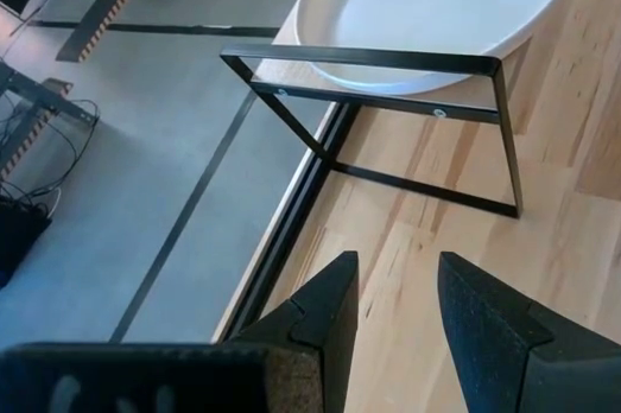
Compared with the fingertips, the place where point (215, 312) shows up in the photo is lower.
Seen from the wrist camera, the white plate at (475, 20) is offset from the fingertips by 55 mm to the right.
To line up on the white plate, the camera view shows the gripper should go up.
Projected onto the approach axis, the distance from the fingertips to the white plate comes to 161 mm.
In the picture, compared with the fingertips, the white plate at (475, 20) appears higher.
